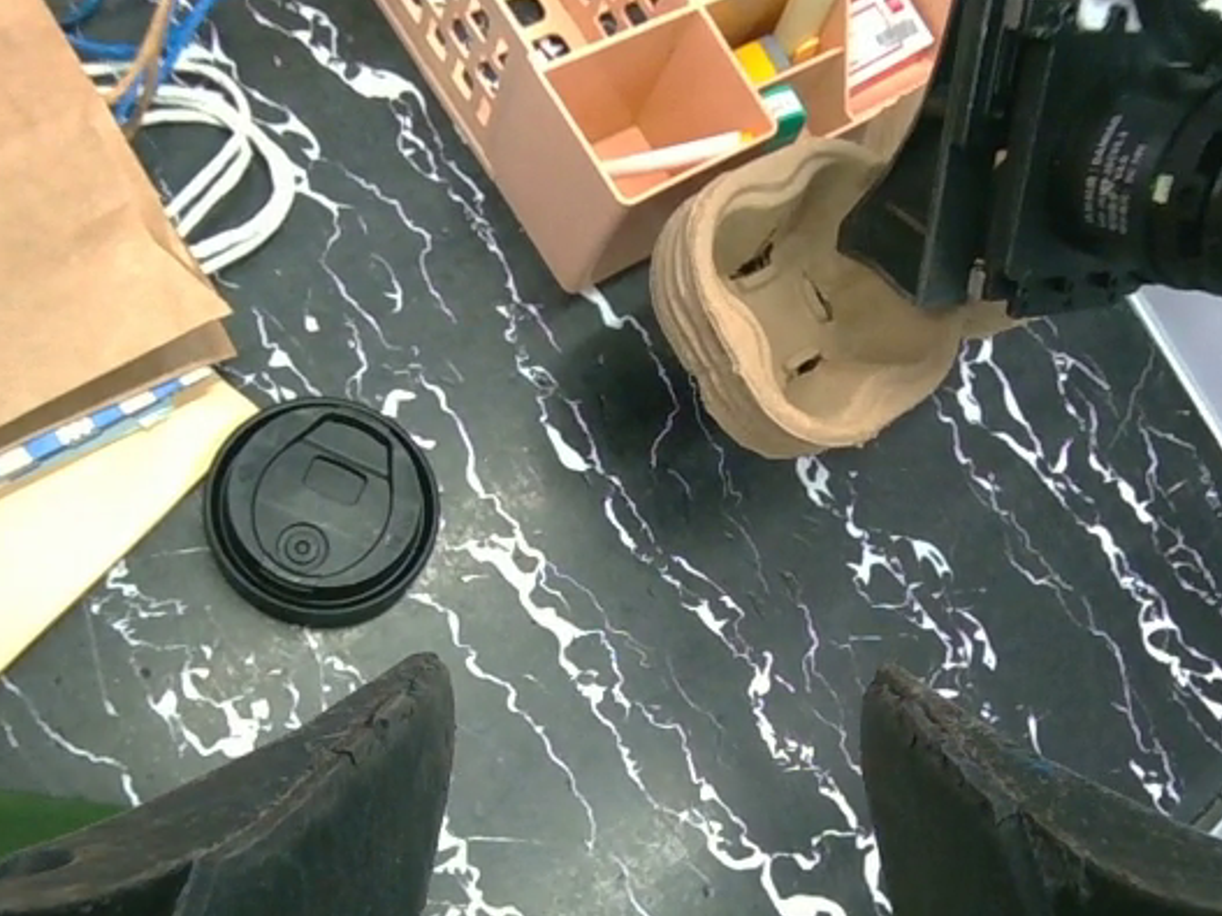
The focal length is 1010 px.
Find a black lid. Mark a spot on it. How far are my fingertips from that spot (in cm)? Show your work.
Where the fingertips would meet: at (652, 679), depth ≈ 14.9 cm
Black lid: at (321, 504), depth ≈ 38.1 cm
Forward = object depth - fingertip depth = 38.1 - 14.9 = 23.2 cm
Right of the fingertips ≈ -12.9 cm
Down from the fingertips ≈ -3.9 cm
Total distance = √(forward² + right² + down²) = √(23.2² + (-12.9)² + (-3.9)²) = 26.8 cm
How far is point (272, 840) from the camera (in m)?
0.082
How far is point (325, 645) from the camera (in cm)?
40.9
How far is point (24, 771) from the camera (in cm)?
36.6
